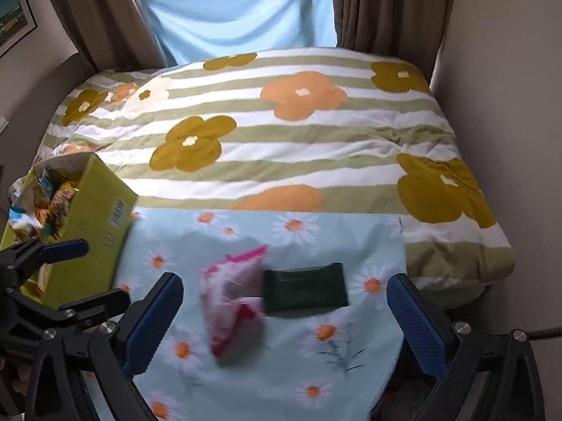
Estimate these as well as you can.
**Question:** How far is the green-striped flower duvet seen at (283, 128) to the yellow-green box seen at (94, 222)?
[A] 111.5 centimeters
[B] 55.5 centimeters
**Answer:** [B]

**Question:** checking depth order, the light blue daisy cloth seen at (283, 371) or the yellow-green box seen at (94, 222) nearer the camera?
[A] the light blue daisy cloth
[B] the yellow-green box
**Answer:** [A]

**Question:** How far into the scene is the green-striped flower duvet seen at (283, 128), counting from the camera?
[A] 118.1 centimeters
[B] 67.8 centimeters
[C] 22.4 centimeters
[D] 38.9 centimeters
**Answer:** [B]

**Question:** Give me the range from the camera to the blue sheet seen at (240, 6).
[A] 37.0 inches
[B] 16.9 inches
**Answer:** [A]

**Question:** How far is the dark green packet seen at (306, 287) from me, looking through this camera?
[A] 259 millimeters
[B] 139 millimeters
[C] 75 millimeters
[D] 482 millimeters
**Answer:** [A]

